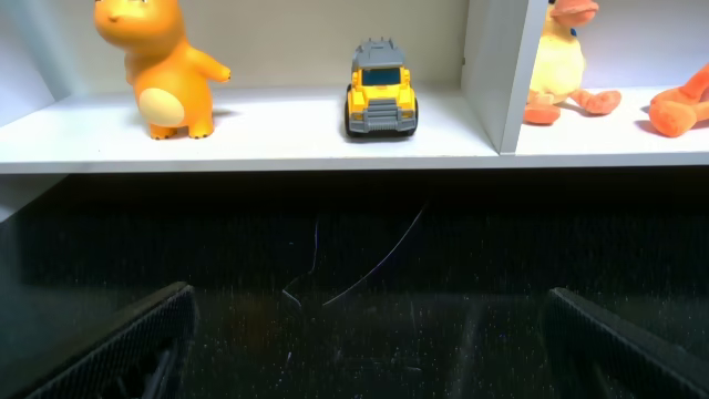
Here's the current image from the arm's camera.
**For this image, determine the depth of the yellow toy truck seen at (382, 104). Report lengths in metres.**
The camera is 0.289 metres from the yellow toy truck seen at (382, 104).

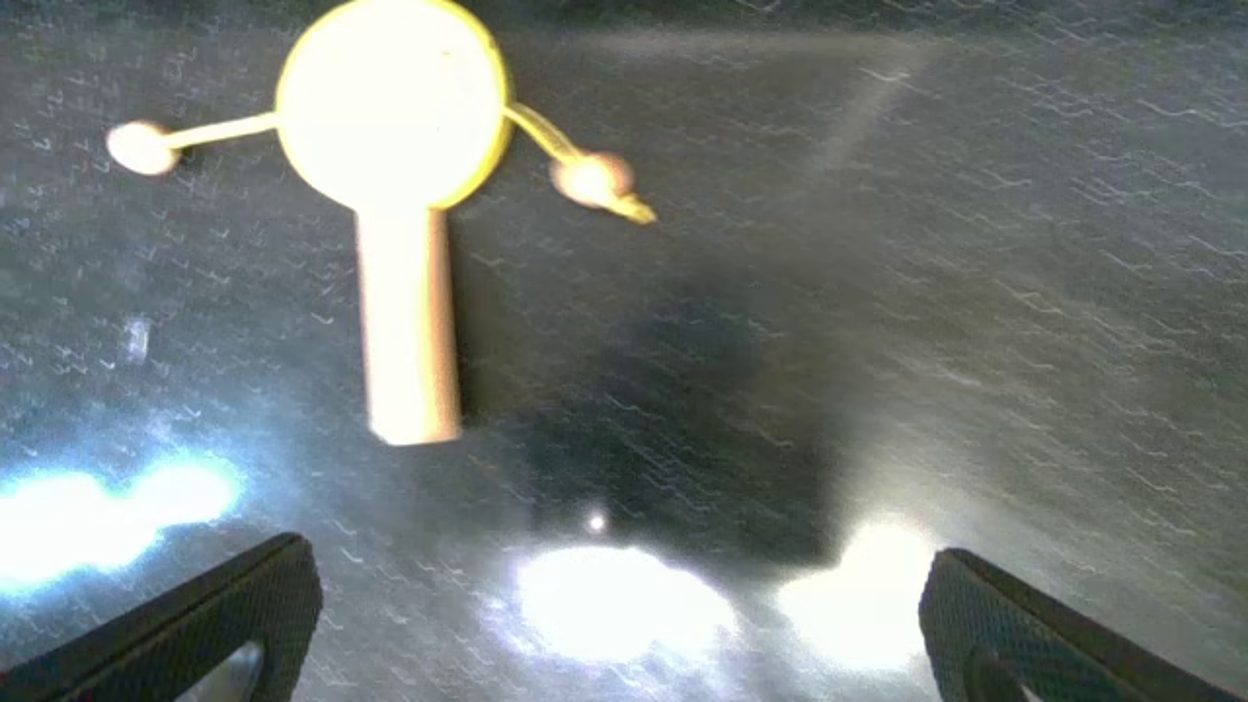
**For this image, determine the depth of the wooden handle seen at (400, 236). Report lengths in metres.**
The camera is 0.154 metres from the wooden handle seen at (400, 236).

